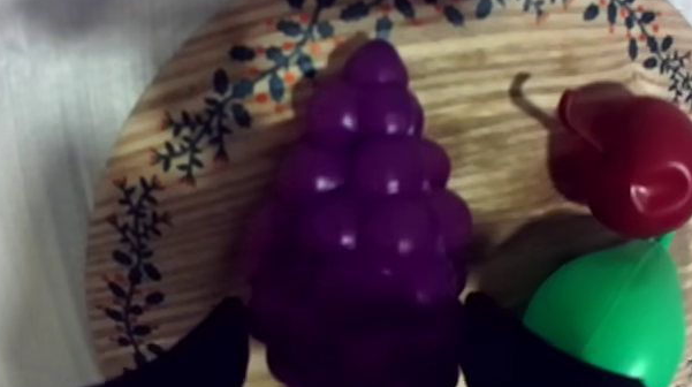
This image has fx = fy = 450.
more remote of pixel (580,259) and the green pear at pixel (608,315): Pixel (580,259).
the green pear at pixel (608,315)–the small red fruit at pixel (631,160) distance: 2.0 inches.
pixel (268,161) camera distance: 5.7 inches.
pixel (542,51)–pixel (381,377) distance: 4.7 inches.
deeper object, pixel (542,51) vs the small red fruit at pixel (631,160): Pixel (542,51).
